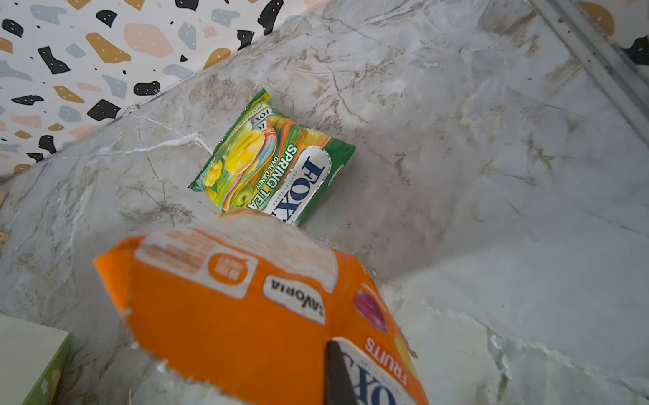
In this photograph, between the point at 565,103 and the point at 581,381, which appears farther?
the point at 565,103

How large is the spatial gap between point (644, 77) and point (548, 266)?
8.23 inches

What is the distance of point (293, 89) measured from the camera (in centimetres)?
35.1

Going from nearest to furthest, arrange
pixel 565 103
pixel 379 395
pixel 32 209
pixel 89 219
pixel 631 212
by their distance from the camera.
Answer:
pixel 379 395 < pixel 631 212 < pixel 565 103 < pixel 89 219 < pixel 32 209

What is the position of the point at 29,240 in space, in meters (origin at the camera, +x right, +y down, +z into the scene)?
(-0.482, 0.058, 0.455)

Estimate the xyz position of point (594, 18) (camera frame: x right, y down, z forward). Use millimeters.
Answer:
(279, -179, 287)

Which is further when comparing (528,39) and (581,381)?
(528,39)

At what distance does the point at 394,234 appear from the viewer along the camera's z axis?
24.5 centimetres

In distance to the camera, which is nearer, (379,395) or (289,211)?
(379,395)

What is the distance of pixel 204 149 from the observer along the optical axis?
1.229 ft

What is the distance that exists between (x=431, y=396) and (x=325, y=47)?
35.9 centimetres

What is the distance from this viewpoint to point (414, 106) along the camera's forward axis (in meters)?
0.280

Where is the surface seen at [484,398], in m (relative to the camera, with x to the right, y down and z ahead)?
(0.106, 0.122, 0.189)

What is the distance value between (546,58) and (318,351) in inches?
12.09

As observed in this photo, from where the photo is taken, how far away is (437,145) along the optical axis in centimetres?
25.8

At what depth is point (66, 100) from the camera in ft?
1.567

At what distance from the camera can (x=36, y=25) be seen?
37.4cm

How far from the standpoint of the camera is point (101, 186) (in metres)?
0.433

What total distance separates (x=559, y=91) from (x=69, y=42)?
1.990 ft

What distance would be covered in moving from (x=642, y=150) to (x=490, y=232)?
11.6 centimetres

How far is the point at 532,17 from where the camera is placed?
266mm

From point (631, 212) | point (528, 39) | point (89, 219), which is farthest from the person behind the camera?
point (89, 219)

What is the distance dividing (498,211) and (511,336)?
0.278 ft
